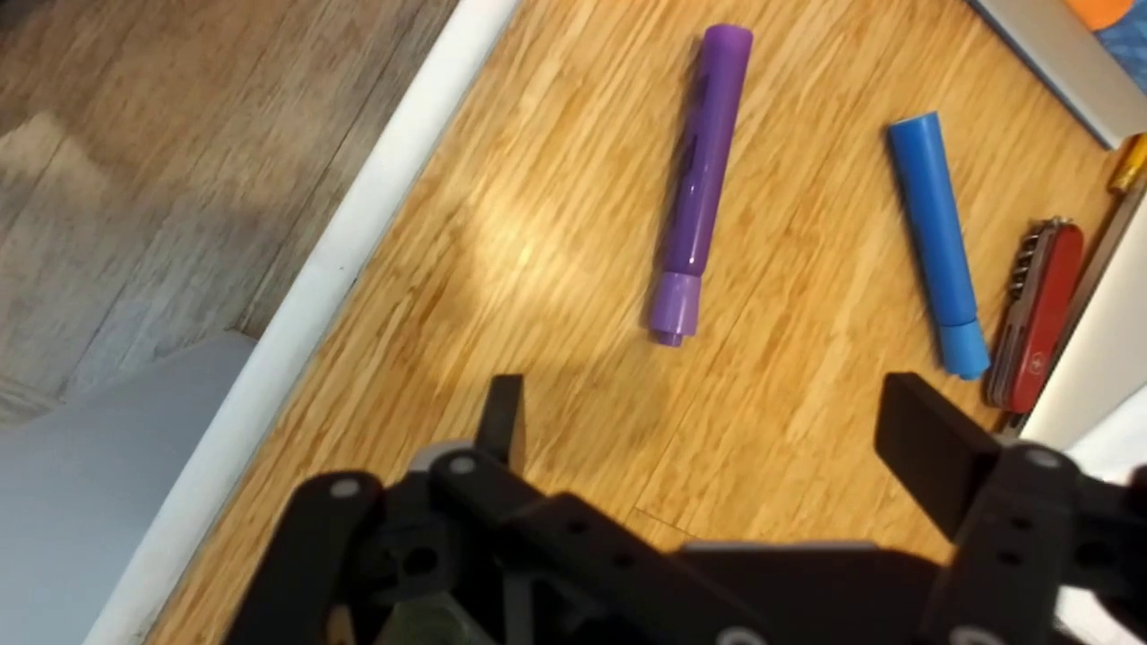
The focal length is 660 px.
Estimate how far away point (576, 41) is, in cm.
24.4
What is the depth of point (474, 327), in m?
0.247
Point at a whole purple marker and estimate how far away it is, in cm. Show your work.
Location: (703, 169)
Edge pixels: (677, 180), (721, 189)
Size in pixels = √((721 - 677)² + (189 - 180)²) = 45 px
Physical size ≈ 1.7 cm
Depth = focal length × physical size / size in pixels = 660 × 1.7 / 45 = 24.9 cm
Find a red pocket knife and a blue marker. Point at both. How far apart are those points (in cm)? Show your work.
Red pocket knife: at (1043, 313), depth ≈ 30.6 cm
Blue marker: at (936, 234), depth ≈ 28.5 cm
Offset across the image ≈ 7.0 cm
Depth offset = 30.6 - 28.5 = 2.1 cm
Distance = √(offset across the image² + depth offset²) = √(7.0² + 2.1²) = 7.3 cm
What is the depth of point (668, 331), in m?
0.252
